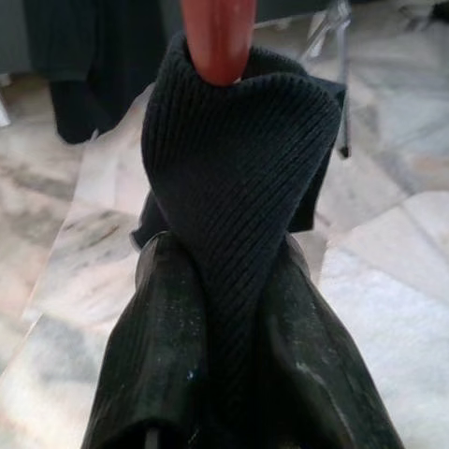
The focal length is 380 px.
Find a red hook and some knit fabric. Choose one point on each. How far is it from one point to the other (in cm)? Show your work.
Red hook: pixel (220, 38), depth ≈ 5.8 cm
Knit fabric: pixel (243, 159), depth ≈ 6.7 cm
Gap across the image ≈ 1.8 cm
Depth gap = 6.7 − 5.8 = 0.9 cm
Straight-line distance = √(gap across the image² + depth gap²) = √(1.8² + 0.9²) = 2.0 cm
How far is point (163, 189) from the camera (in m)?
0.076
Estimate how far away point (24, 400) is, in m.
0.734
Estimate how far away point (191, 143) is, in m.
0.070
